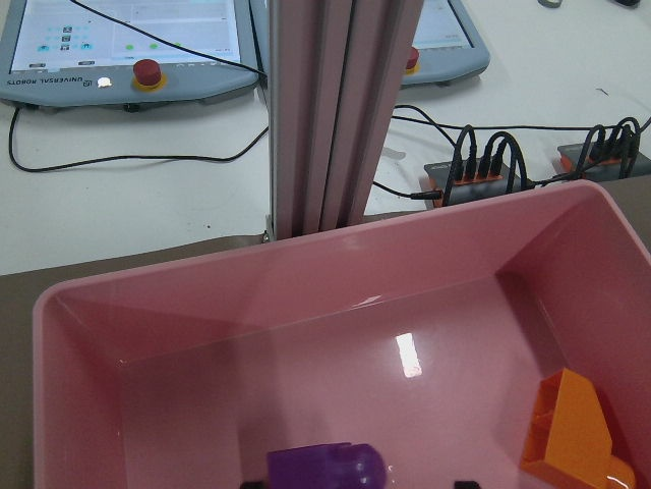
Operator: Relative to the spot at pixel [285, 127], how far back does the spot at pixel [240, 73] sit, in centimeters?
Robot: Roughly 33.1 cm
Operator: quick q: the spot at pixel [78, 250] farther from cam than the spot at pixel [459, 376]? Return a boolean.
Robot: True
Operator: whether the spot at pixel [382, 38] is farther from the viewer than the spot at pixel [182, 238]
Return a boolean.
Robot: False
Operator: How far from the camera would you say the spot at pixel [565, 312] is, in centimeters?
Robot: Roughly 33.3 cm
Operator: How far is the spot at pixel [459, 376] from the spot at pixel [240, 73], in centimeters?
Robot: Roughly 42.7 cm
